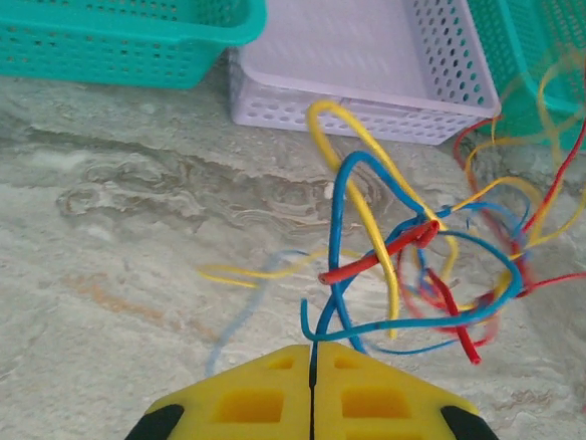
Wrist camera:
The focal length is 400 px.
What depth does the camera see the lavender basket seen at (x=381, y=51) at in centimetres? No need to be exact.
About 46 centimetres
What depth does the camera see pixel (x=528, y=324) at in centimetres? No need to be exact.
About 40 centimetres
What depth does the camera see pixel (x=227, y=205) at in centimetres? No need to be exact.
About 33 centimetres
What depth does the camera see pixel (x=283, y=189) at in centimetres? No need to be exact.
About 35 centimetres
What depth does the camera see pixel (x=79, y=406) at in centimetres? No need to be exact.
About 25 centimetres
What depth does the camera see pixel (x=532, y=74) at in centimetres? No need to be exact.
About 55 centimetres
